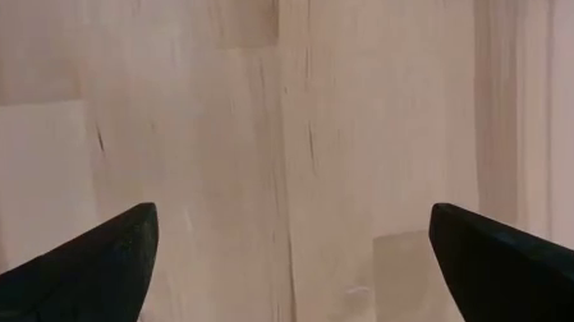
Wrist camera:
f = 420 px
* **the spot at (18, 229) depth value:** 17.9 centimeters
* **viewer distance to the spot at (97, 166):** 18.5 centimeters
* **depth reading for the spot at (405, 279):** 23.8 centimeters
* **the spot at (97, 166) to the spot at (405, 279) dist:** 17.4 centimeters
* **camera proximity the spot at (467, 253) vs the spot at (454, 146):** the spot at (467, 253)
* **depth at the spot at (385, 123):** 22.2 centimeters
